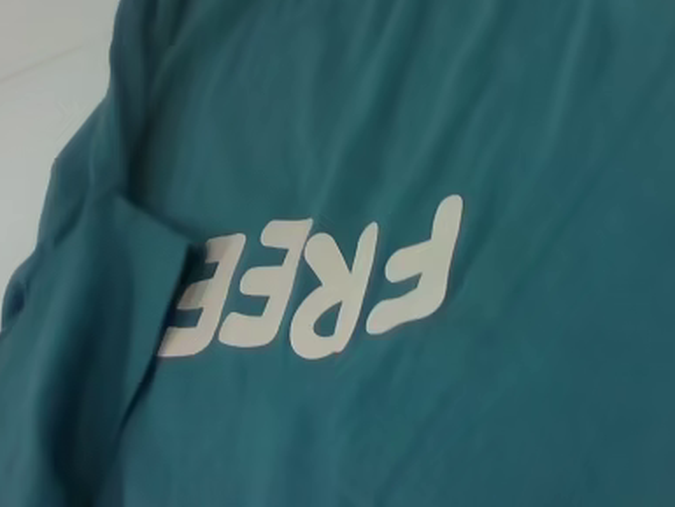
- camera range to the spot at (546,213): 314 millimeters
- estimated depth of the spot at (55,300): 464 millimeters
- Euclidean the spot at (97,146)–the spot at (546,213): 271 millimeters
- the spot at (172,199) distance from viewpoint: 483 millimeters
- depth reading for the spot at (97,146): 515 millimeters
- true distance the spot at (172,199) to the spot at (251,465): 167 millimeters
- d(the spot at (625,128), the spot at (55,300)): 264 millimeters
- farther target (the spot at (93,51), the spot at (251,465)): The spot at (93,51)
